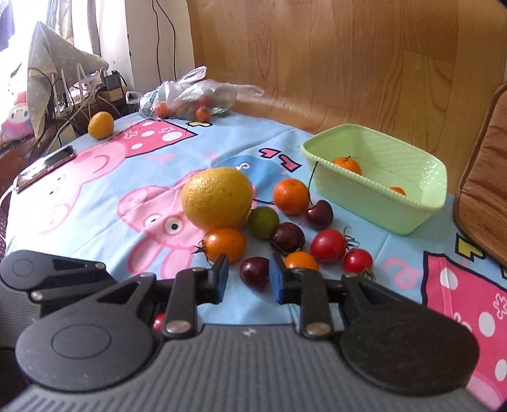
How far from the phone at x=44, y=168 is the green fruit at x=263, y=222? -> 18.8 in
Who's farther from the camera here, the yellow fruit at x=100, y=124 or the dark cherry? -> the yellow fruit
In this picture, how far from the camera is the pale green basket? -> 8.2 in
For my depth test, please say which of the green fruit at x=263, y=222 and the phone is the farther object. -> the phone
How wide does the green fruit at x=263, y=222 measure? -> 1.1 in
